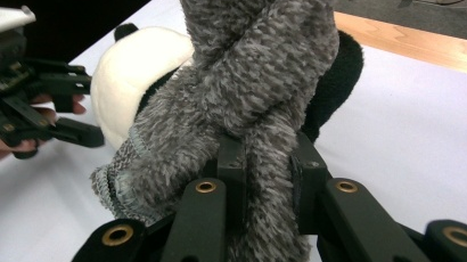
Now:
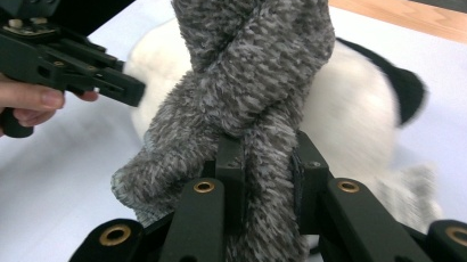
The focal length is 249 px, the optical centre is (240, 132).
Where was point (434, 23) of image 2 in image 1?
[394, 40]
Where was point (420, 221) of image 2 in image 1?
hidden
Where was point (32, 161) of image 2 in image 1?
[13, 185]
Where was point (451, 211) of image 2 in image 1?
[404, 220]
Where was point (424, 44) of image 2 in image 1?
[382, 61]
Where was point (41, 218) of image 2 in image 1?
[17, 241]
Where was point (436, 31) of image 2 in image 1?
[396, 47]
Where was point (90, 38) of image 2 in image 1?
[75, 64]
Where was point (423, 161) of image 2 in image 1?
[379, 172]
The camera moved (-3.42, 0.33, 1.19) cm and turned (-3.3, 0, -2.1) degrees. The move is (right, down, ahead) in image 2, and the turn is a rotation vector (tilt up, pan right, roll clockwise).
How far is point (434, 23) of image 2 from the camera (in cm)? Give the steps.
In image 1: (394, 40)
Lens distortion: small
Corrected for the turn = (394, 40) rotated by (3.3, 0, 2.1) degrees = (401, 29)
Shift in x = 401 - 434 = -33 px
Pixels from centre = 401 - 240 = 161 px
Depth = (focal length * move right - pixels from centre * move ahead) / shift = (249 * (-3.42) - 161 * 1.19) / (-33) = (-851.58 - 191.59) / (-33) = -1043.17 / (-33) = 31.6 cm
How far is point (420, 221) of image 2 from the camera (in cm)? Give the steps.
In image 1: hidden, so can't triangulate
Estimated depth: about 19.3 cm
